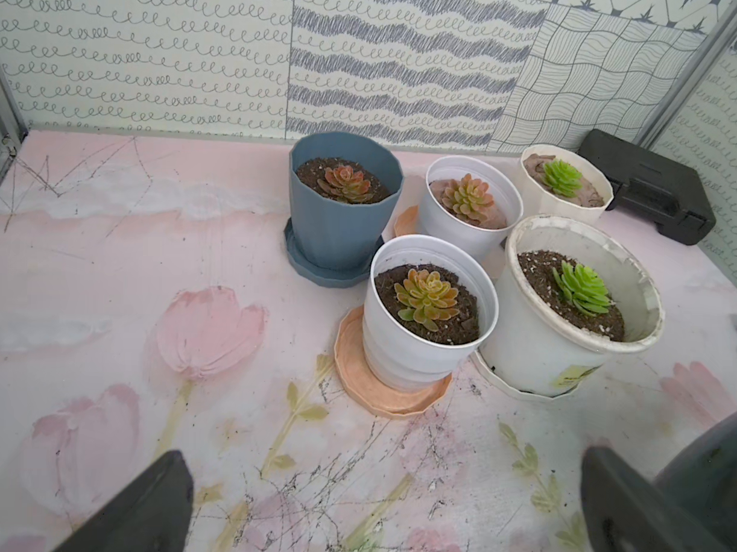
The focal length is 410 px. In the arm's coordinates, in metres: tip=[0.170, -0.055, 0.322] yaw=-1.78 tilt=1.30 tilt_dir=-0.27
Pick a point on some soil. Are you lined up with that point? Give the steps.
Soil: at (460, 328)
Spot straight below the gripper: below the picture
Error right in the picture ≈ 0.119 m
Error up in the picture ≈ 0.205 m
Picture right, in the arm's axes = (cos(yaw), sin(yaw)) = (cos(-1.78), sin(-1.78)) = (-0.208, -0.978)
Picture up, in the arm's axes = (-sin(yaw), cos(yaw)) = (0.978, -0.208)
Move = error right × picture right + error up × picture up = 0.119 × (-0.208, -0.978) + 0.205 × (0.978, -0.208) = (0.176, -0.159) m
Goal = tip + move = (0.170, -0.055) + (0.176, -0.159) = (0.346, -0.214) m
Distance to move = √(0.176² + (-0.159)²) = 0.237 m
Lined up (within 0.02 m)? 0.237 ≥ 0.02, so no
